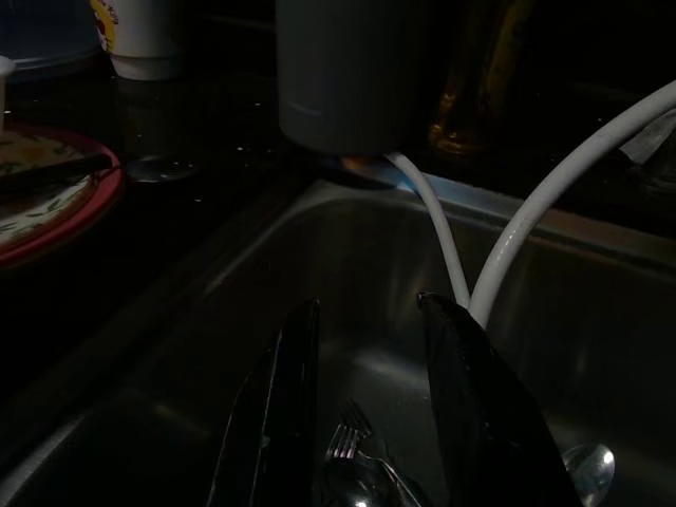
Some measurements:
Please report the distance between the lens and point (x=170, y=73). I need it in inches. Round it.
17 in

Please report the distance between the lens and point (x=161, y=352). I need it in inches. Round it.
8 in

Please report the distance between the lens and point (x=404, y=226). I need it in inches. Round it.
13 in

